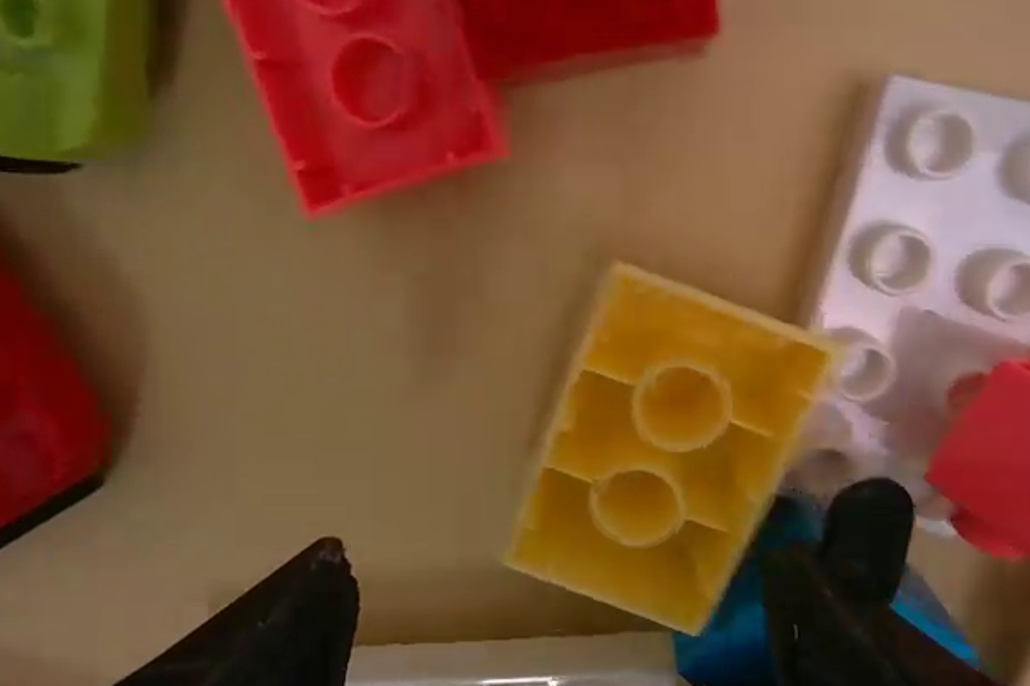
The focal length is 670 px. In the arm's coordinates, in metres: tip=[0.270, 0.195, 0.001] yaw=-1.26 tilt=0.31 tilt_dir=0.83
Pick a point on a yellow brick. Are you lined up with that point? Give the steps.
Yellow brick: pixel (680, 408)
Spot straight below the gripper: (563, 552)
Error right in the image ≈ 0.017 m
Error up in the image ≈ 0.023 m
Image right, in the arm's axes = (cos(yaw), sin(yaw)) = (cos(-1.26), sin(-1.26)) = (0.306, -0.952)
Image up, in the arm's axes = (-sin(yaw), cos(yaw)) = (0.952, 0.306)
Move = error right · image right + error up · image up = 0.017 · (0.306, -0.952) + 0.023 · (0.952, 0.306) = (0.027, -0.009) m
Goal = tip + move = (0.270, 0.195) + (0.027, -0.009) = (0.297, 0.186) m
Length of the move = √(0.027² + (-0.009)²) = 0.028 m
Lined up (within 0.02 m)? 0.028 ≥ 0.02, so no
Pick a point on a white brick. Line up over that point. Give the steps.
White brick: pixel (934, 224)
Spot straight below the gripper: (563, 552)
Error right in the image ≈ 0.053 m
Error up in the image ≈ 0.049 m
Image right, in the arm's axes = (cos(yaw), sin(yaw)) = (cos(-1.26), sin(-1.26)) = (0.306, -0.952)
Image up, in the arm's axes = (-sin(yaw), cos(yaw)) = (0.952, 0.306)
Move = error right · image right + error up · image up = 0.053 · (0.306, -0.952) + 0.049 · (0.952, 0.306) = (0.063, -0.035) m
Goal = tip + move = (0.270, 0.195) + (0.063, -0.035) = (0.333, 0.160) m
Length of the move = √(0.063² + (-0.035)²) = 0.072 m
Already lined up (within 0.02 m)? 0.072 ≥ 0.02, so no
